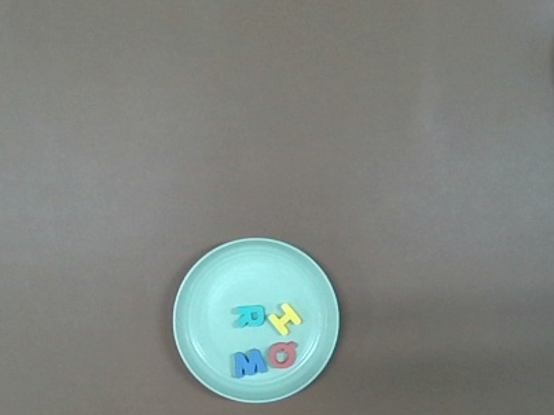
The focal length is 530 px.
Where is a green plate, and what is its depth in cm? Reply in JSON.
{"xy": [226, 276], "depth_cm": 65.7}
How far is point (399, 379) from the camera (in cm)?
67.5
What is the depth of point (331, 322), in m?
0.644
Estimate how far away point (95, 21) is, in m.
0.640
